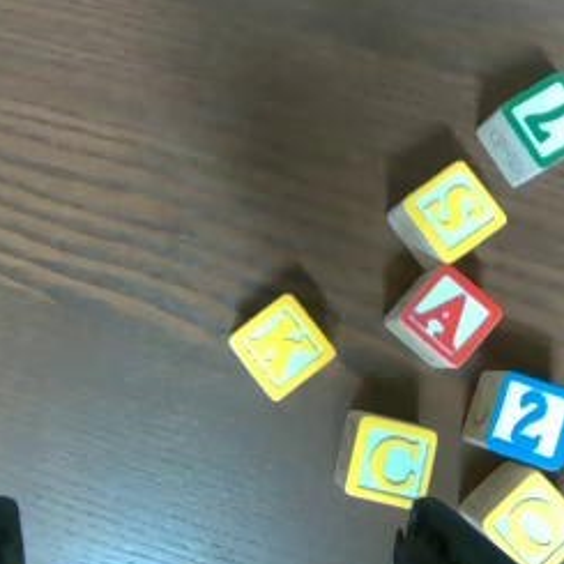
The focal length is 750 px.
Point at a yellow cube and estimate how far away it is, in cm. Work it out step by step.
Position in the image: (282, 346)
Edge pixels: (249, 372), (313, 323)
Apparent size = sqrt((313 - 249)^2 + (372 - 323)^2) = 81 px
True size ≈ 3.0 cm
Depth = focal length * true size / apparent size = 750 * 3.0 / 81 = 27.8 cm
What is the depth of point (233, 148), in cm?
32.2
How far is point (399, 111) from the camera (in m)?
0.32
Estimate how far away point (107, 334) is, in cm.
31.5
